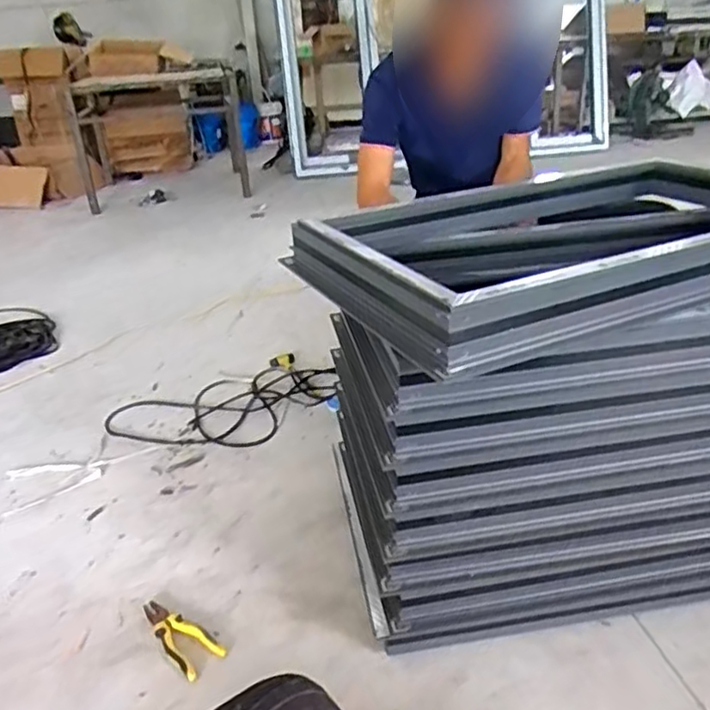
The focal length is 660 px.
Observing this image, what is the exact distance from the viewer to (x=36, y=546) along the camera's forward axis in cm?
133.3

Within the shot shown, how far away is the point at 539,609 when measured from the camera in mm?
1080

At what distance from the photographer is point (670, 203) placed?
1.400 meters

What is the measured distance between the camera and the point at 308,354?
2020mm

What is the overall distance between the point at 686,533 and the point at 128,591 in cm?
99.0

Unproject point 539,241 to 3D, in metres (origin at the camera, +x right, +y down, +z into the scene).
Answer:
(0.370, -0.227, 1.317)

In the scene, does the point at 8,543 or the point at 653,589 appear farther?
the point at 8,543

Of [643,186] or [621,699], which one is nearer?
[621,699]

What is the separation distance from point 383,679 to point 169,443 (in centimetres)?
86.2

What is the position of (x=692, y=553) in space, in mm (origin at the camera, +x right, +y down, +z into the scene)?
(556, 328, 1081)

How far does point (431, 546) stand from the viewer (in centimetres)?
97.4

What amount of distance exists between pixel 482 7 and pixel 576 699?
1414mm

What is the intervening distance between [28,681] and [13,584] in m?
0.236

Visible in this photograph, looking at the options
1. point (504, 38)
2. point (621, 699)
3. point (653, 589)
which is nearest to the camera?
point (621, 699)

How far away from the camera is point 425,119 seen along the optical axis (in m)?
1.597

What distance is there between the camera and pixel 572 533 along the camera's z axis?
1.019m

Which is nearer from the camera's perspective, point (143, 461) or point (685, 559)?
point (685, 559)

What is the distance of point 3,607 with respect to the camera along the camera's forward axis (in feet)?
3.971

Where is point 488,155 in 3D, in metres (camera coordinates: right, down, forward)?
(0.339, -0.506, 1.663)

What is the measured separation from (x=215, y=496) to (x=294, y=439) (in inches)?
11.10

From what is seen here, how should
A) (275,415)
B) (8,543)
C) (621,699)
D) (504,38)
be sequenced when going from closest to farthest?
(621,699), (8,543), (504,38), (275,415)

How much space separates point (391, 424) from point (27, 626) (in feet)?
2.632

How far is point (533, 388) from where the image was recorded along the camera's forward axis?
0.883 m
